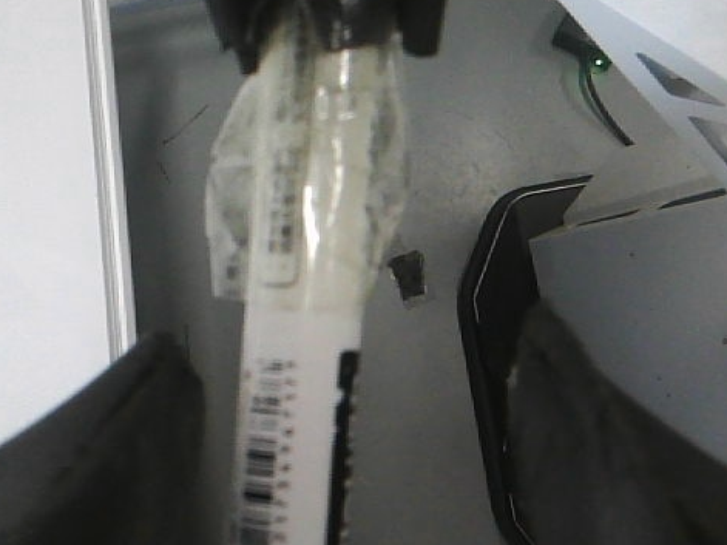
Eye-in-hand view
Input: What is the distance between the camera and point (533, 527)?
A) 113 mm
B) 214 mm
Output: A)
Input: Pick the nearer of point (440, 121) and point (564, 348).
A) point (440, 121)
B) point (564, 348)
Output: B)
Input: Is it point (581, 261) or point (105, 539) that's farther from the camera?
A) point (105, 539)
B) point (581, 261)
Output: B)
